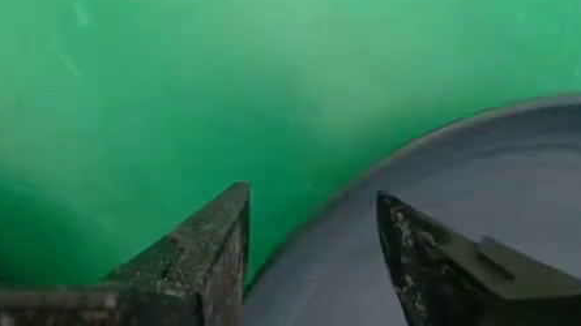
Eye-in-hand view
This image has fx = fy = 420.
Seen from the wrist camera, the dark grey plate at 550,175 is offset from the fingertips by 7.0 centimetres right.
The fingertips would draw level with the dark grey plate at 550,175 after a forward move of 1.1 centimetres.
